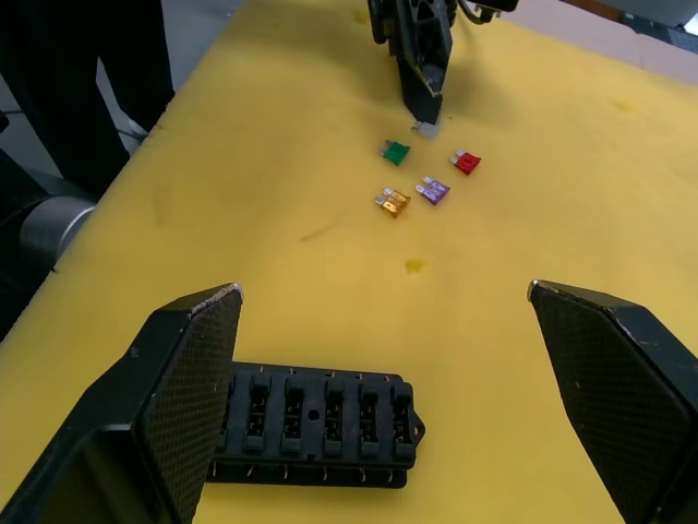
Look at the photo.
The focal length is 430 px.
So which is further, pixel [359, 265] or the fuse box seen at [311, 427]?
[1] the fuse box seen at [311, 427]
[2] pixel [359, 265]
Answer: 2
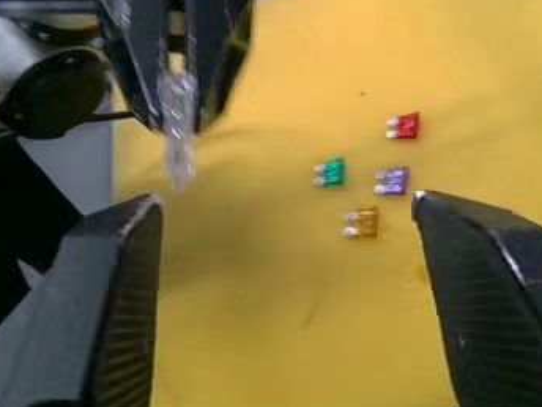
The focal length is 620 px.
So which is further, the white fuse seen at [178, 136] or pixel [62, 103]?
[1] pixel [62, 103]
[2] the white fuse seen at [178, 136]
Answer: 1
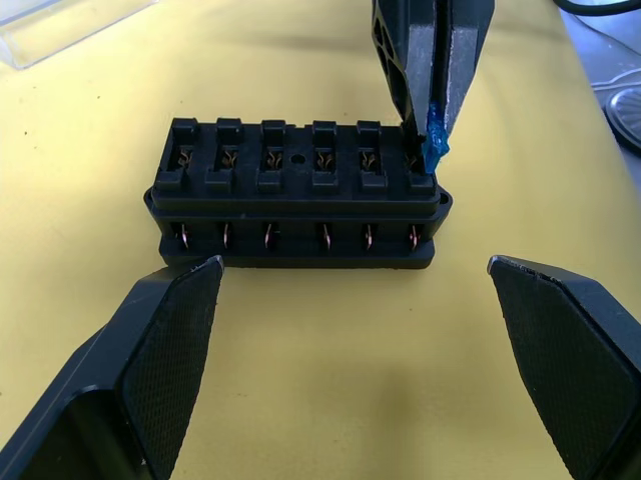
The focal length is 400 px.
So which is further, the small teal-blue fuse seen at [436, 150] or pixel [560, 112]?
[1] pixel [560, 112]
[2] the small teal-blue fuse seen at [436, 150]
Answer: 1
